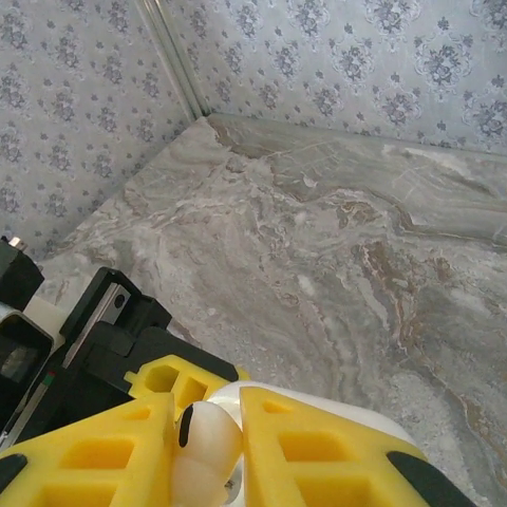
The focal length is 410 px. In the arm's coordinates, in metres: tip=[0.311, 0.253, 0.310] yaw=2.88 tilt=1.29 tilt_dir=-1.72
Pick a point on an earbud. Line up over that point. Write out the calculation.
Earbud: at (208, 444)
Spot straight below the gripper: (206, 410)
Gap right in the picture ≈ 0.000 m
Gap up in the picture ≈ -0.007 m
Picture right, in the arm's axes = (cos(yaw), sin(yaw)) = (cos(2.88), sin(2.88)) = (-0.966, 0.259)
Picture up, in the arm's axes = (-sin(yaw), cos(yaw)) = (-0.259, -0.966)
Move = gap right × picture right + gap up × picture up = 0.000 × (-0.966, 0.259) + (-0.007) × (-0.259, -0.966) = (0.002, 0.007) m
Goal = tip + move = (0.311, 0.253) + (0.002, 0.007) = (0.313, 0.260) m
Length of the move = √(0.002² + 0.007²) = 0.007 m
Lined up before the move (within 0.02 m)? 0.007 < 0.02, so yes
